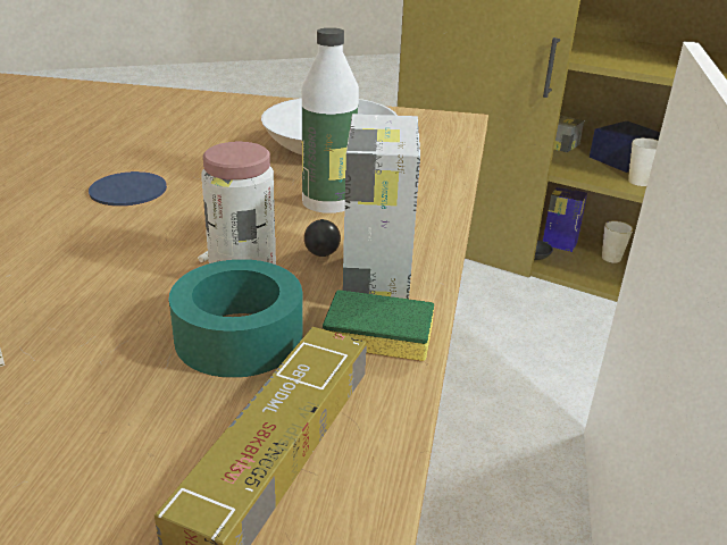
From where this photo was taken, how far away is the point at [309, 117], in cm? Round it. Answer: 83
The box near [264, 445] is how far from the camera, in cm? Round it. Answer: 49
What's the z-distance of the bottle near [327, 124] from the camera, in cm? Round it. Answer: 82
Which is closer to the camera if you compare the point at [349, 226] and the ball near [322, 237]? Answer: point at [349, 226]
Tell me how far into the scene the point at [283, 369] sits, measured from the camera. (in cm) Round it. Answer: 57
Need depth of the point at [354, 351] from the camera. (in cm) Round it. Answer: 59
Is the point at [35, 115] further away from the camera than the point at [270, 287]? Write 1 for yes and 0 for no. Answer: 1
